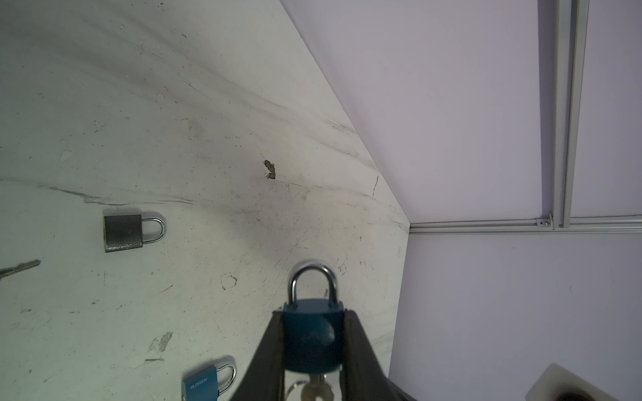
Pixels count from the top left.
Q1. Give me the range from the camera to the table at (174,104). (in centimetres) Reply in plain English.
A1. Roughly 27.4 centimeters from the viewpoint.

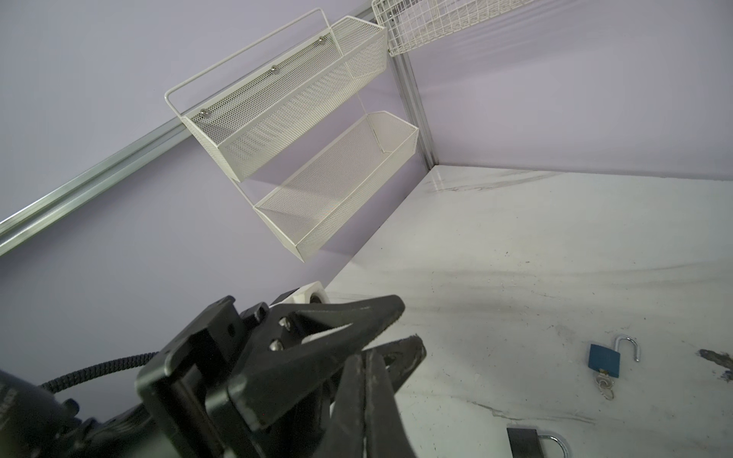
Q2. Give me the range from the camera to the black padlock at (523,442). (in centimetres) Reply in plain English.
A2. Roughly 26.4 centimeters from the viewpoint.

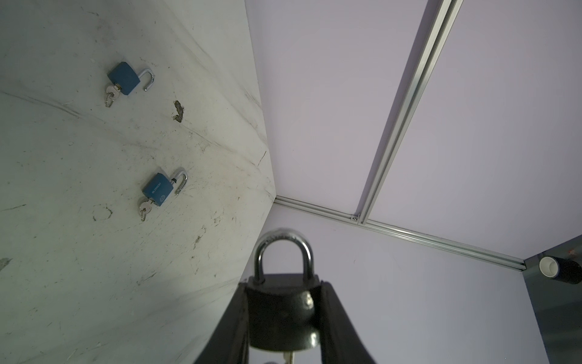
Q3. Give me the range from the camera to the spot at pixel (507,339). (in centimetres) Reply in plain English.
A3. Roughly 62.5 centimeters from the viewpoint.

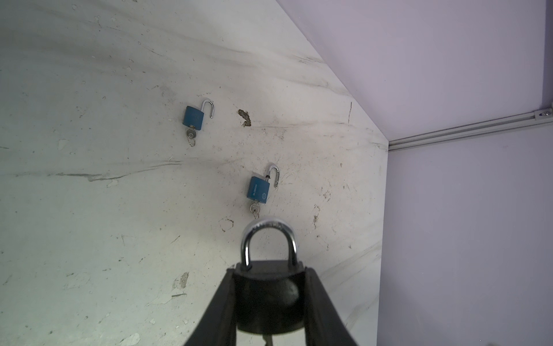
Q4. Give me the range from the camera to the brown stain at (245,117). (in centimetres) Reply in plain English.
A4. Roughly 34.1 centimeters from the viewpoint.

